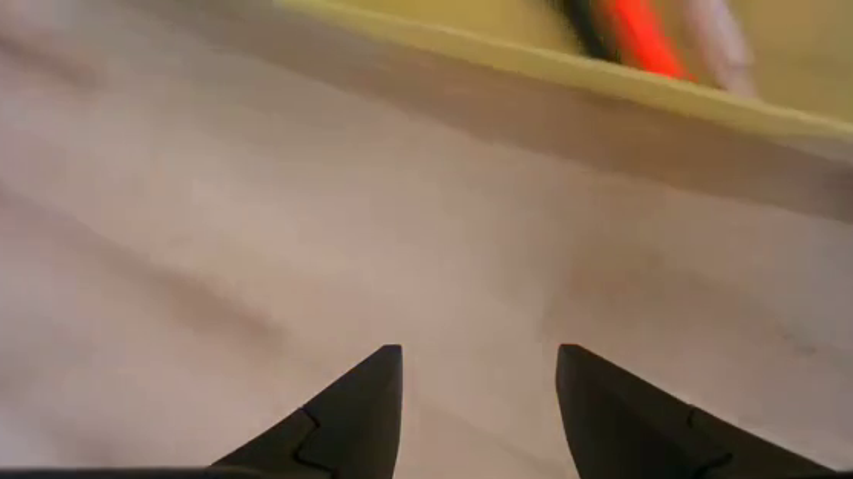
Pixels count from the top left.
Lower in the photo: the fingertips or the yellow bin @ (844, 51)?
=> the fingertips
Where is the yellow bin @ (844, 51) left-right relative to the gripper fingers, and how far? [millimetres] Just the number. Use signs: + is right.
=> 116
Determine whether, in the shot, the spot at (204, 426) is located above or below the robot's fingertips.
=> below
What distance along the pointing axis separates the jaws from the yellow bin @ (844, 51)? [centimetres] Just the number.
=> 7.6
